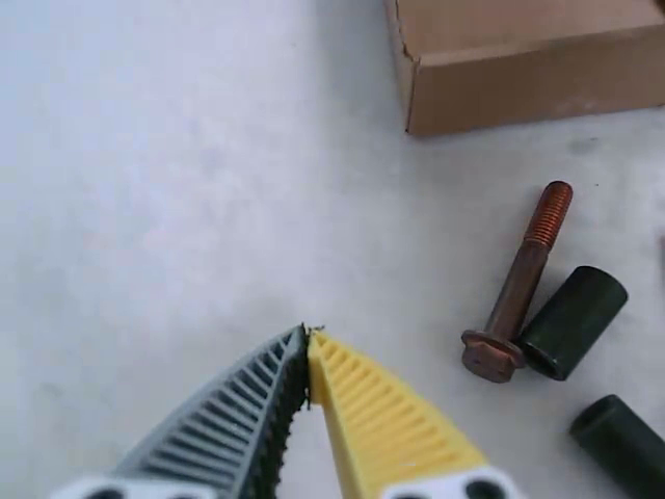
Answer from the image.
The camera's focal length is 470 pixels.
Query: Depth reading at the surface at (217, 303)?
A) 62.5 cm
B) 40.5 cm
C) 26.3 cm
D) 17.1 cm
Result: D)
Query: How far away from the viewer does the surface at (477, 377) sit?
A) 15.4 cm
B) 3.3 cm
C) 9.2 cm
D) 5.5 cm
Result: A)
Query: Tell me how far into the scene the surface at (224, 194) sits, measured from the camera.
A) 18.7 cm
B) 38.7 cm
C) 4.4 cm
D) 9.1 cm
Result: A)
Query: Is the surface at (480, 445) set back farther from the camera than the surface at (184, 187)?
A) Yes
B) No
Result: B)
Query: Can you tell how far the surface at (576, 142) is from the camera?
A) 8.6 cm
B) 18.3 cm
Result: B)
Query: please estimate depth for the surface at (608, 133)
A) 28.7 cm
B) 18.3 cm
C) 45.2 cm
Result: B)
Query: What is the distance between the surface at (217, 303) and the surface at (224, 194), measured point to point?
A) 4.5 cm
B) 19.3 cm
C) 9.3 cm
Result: A)
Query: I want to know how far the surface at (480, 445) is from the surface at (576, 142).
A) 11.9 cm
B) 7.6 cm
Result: A)
